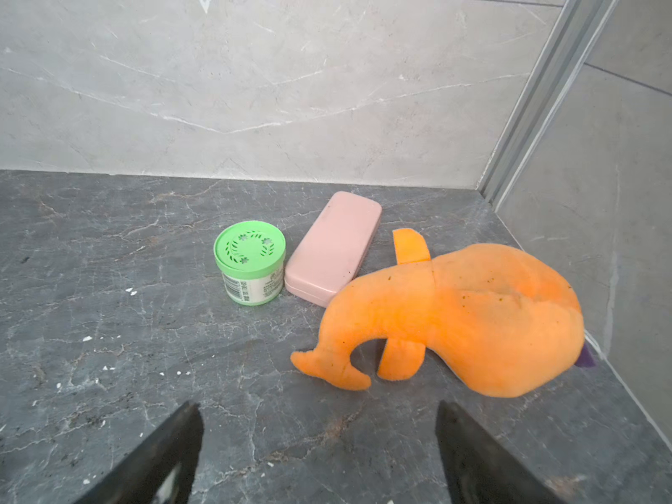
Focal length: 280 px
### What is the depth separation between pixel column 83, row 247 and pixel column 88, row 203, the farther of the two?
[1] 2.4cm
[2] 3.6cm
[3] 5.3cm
3

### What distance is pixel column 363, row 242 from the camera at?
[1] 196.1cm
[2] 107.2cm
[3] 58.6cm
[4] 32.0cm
4

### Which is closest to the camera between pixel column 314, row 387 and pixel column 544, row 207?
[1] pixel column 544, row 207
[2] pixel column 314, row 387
2

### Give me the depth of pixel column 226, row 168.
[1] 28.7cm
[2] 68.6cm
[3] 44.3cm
3

